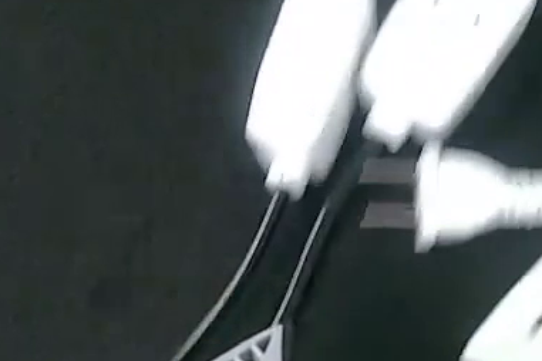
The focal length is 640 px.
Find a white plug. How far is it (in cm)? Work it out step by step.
Position in the image: (303, 97)
Edge pixels: (261, 64), (355, 89)
Size in the image = sqrt((355 - 261)**2 + (89 - 64)**2) = 97 px
True size ~ 2.5 cm
Distance from the camera = focal length * true size / size in the image = 640 * 2.5 / 97 = 16.5 cm
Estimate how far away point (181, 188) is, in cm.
18.4
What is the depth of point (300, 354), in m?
0.168
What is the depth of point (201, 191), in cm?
18.3
